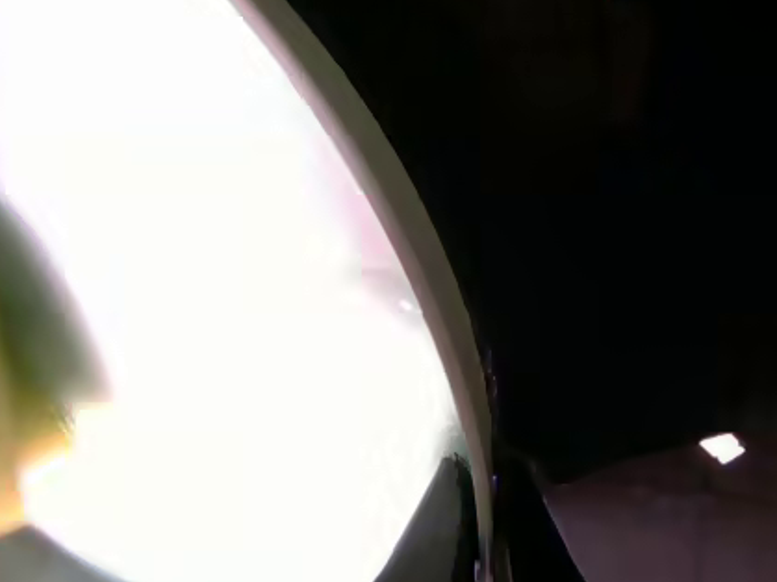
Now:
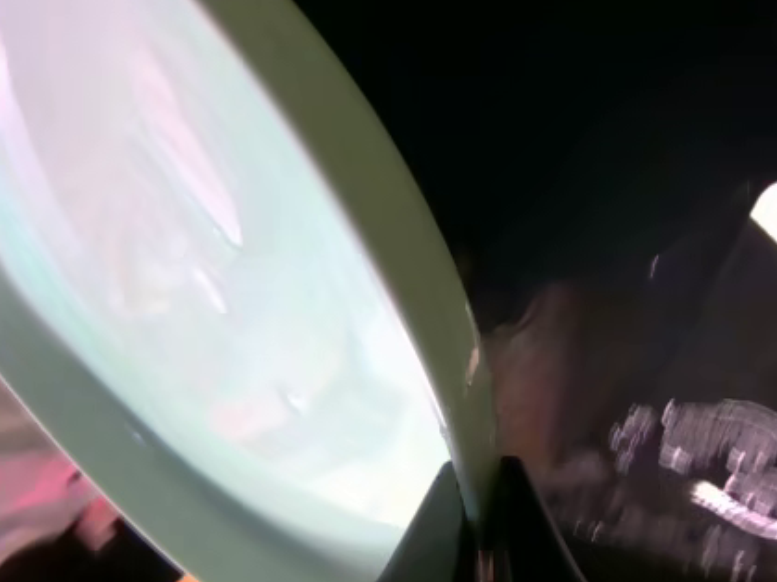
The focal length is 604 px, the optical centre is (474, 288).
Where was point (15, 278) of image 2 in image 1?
out of view
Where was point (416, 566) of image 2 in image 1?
on the gripper
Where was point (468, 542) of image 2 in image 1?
on the gripper
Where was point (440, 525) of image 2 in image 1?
on the gripper
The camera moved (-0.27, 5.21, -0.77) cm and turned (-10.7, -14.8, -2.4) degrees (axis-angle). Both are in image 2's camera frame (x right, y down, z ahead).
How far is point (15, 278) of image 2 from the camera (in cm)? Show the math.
Same point in image 1: out of view, so can't triangulate
Depth by eye ≈ 17.0 cm
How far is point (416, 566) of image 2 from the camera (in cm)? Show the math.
Same point in image 1: it moves with the camera, so can't triangulate
Depth by eye ≈ 6.2 cm
